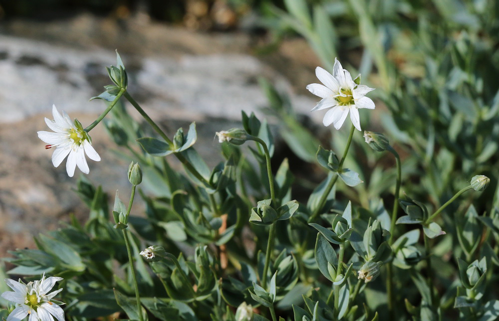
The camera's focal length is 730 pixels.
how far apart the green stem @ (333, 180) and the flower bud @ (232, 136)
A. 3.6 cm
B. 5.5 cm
A
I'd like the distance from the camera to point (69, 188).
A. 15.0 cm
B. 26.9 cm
B
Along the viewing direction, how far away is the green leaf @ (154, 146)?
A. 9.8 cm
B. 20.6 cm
B
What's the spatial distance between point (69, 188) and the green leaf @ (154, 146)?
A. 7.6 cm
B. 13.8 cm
A
